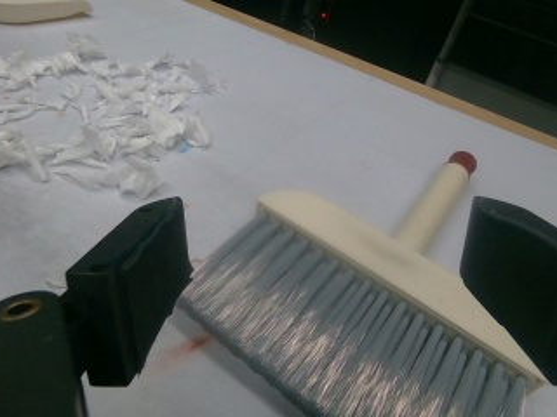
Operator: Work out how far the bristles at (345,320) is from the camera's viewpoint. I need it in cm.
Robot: roughly 17.7cm
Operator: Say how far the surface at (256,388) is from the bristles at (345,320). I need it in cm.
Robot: roughly 5.0cm
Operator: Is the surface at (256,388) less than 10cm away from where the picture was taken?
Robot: no
